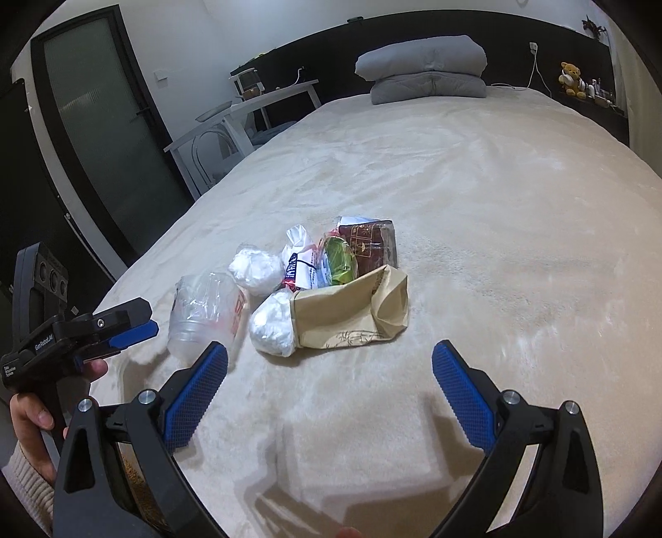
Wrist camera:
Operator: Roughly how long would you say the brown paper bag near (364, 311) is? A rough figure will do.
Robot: 9 cm
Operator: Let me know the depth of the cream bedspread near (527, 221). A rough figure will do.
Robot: 22 cm
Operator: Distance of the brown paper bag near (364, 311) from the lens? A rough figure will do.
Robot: 20 cm
